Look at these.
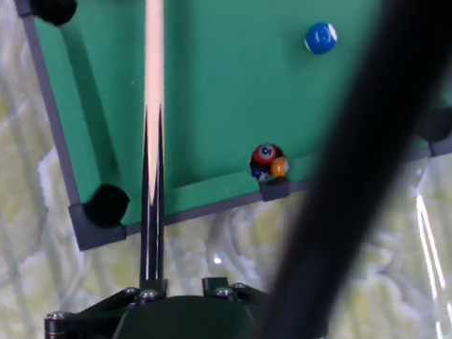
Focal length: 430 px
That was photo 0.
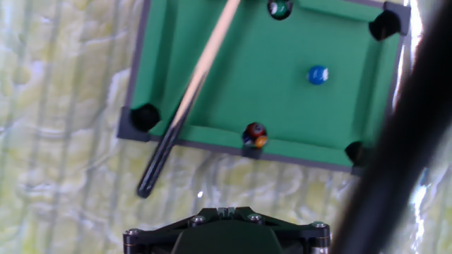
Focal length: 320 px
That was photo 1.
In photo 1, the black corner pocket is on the right.
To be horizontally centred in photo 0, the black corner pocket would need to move right.
